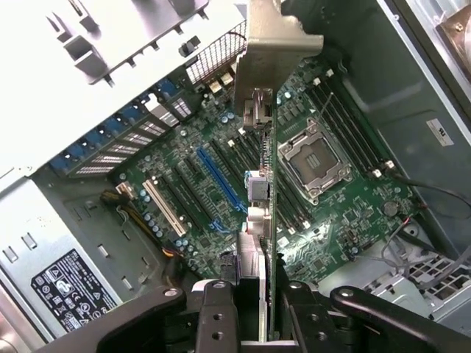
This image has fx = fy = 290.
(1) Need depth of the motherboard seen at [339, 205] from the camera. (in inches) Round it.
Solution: ~15 inches.
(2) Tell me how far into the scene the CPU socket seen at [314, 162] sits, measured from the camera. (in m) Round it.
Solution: ~0.39 metres.
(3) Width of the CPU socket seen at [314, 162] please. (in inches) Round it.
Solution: ~3 inches.
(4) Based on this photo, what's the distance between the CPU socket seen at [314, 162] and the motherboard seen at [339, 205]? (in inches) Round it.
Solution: ~3 inches.
